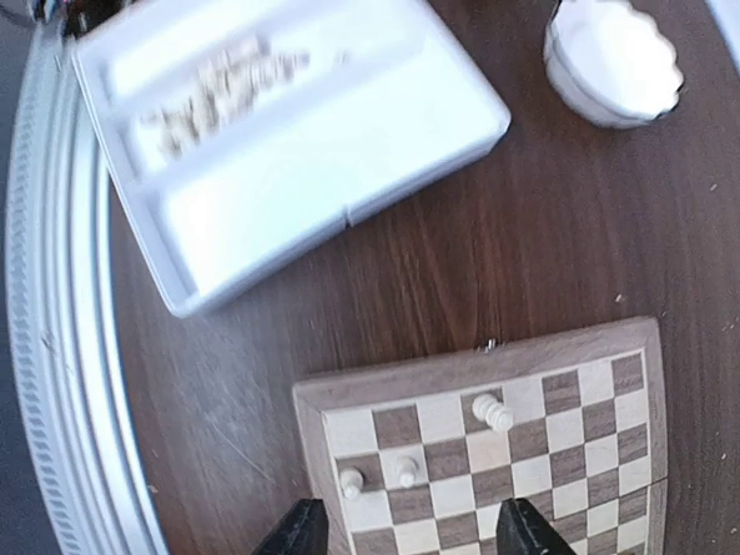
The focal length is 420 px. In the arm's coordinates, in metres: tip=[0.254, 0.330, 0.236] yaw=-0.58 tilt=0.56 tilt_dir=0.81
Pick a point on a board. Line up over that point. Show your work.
Board: pixel (583, 454)
Where the gripper would land: (380, 417)
Offset right in the image ~ 0.154 m
Offset up in the image ~ -0.041 m
Image right, in the arm's axes = (cos(yaw), sin(yaw)) = (cos(-0.58), sin(-0.58)) = (0.836, -0.548)
Image up, in the arm's axes = (-sin(yaw), cos(yaw)) = (0.548, 0.836)
Move = offset right * image right + offset up * image up = 0.154 * (0.836, -0.548) + (-0.041) * (0.548, 0.836) = (0.106, -0.119) m
Target = tip + move = (0.254, 0.330) + (0.106, -0.119) = (0.360, 0.211) m
Distance to move = sqrt(0.106**2 + (-0.119)**2) = 0.159 m
Lined up already (within 0.02 m)? 0.159 >= 0.02, so no
